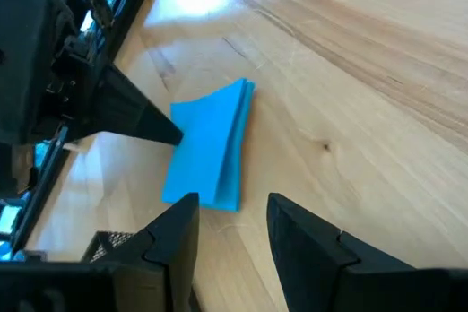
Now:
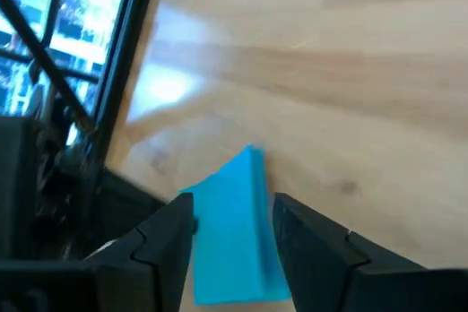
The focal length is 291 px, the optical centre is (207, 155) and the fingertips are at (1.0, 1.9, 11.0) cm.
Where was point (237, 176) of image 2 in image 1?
[225, 102]
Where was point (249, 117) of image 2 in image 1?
[259, 54]
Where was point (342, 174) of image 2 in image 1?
[322, 131]
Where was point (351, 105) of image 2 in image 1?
[353, 71]
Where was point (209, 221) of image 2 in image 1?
[190, 137]
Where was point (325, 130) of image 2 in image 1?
[322, 87]
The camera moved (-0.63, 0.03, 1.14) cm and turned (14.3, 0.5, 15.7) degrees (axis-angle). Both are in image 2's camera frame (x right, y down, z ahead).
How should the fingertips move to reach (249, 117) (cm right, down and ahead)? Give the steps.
Match in image 1: (259, 54)
Lens distortion: small
Corrected for the turn = (259, 54) rotated by (-14.3, -0.5, -15.7) degrees = (236, 120)
Parallax in x = 236 − 249 = -13 px
Pixels from centre = 236 − 207 = 29 px
Depth = (focal length × move right − pixels from centre × move ahead) ÷ parallax = (291 × (-0.63) − 29 × 1.14) ÷ (-13) = (-183.33 − 33.06) ÷ (-13) = -216.39 ÷ (-13) = 16.6 cm
Right of the camera = (x − centre x) × depth ÷ focal length = (249 − 207) × 16.6 ÷ 291 = 2.4 cm
Down from the camera = (y − centre y) × depth ÷ focal length = (117 − 155) × 16.6 ÷ 291 = -2.2 cm
Offset = (right, down, depth) − fingertips = (2.4, -2.2, 16.6) − (1.0, 1.9, 11.0) = (1.4, -4.1, 5.6) cm
Would closing now pinch that exact spot? no
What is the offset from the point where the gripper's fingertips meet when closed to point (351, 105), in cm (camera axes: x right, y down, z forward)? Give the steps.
Match in image 1: (353, 71)
Lens distortion: small
Corrected for the turn = (353, 71) rotated by (-14.3, -0.5, -15.7) degrees = (325, 112)
Parallax in x = 325 − 351 = -26 px
Pixels from centre = 325 − 207 = 118 px
Depth = (focal length × move right − pixels from centre × move ahead) ÷ parallax = (291 × (-0.63) − 118 × 1.14) ÷ (-26) = (-183.33 − 134.52) ÷ (-26) = -317.85 ÷ (-26) = 12.2 cm
Right of the camera = (x − centre x) × depth ÷ focal length = (351 − 207) × 12.2 ÷ 291 = 6.0 cm
Down from the camera = (y − centre y) × depth ÷ focal length = (105 − 155) × 12.2 ÷ 291 = -2.1 cm
Offset = (right, down, depth) − fingertips = (6.0, -2.1, 12.2) − (1.0, 1.9, 11.0) = (5.0, -4.0, 1.2) cm
Would closing now pinch that exact spot? no
